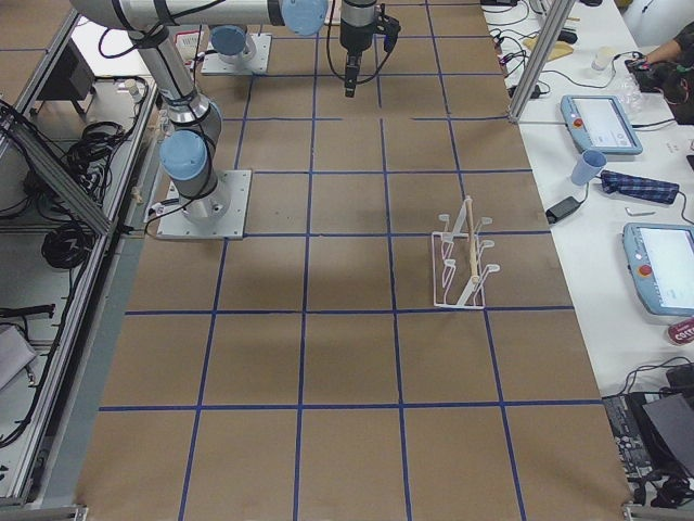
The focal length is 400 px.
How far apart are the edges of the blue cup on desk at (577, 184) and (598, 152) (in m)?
0.12
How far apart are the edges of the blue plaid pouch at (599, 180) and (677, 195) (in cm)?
24.1
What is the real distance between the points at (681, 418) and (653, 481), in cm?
17.0
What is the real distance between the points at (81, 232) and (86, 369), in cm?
64.7
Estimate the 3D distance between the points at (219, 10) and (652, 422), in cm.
122.9
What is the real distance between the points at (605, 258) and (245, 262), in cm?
108.1
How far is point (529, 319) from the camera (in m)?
1.04
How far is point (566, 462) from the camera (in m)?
0.88
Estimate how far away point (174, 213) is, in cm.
119.4
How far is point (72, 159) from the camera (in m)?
2.16
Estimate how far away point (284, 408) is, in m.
0.94
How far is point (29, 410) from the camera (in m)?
1.56
